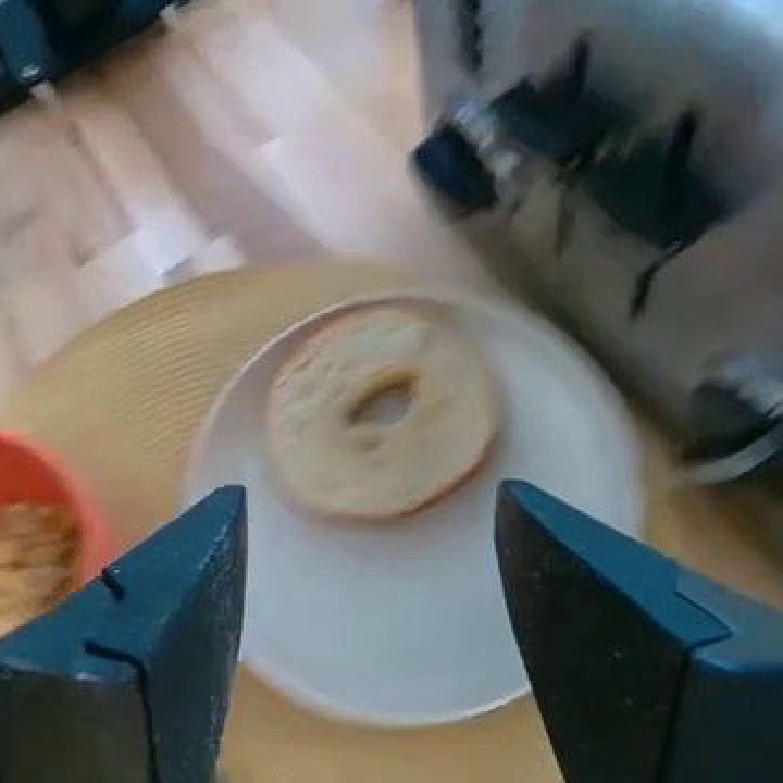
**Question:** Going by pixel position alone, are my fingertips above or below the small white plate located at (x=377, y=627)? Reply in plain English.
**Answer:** The fingertips appear above the small white plate located at (x=377, y=627) in the shot.

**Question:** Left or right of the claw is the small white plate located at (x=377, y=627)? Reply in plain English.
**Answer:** Pretty sure it's right.

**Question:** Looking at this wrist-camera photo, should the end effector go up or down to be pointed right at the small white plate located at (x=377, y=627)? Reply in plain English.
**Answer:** Head down to aim at the small white plate located at (x=377, y=627).

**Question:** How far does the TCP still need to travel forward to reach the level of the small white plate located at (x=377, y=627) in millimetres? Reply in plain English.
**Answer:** About 136 millimetres along the axis.

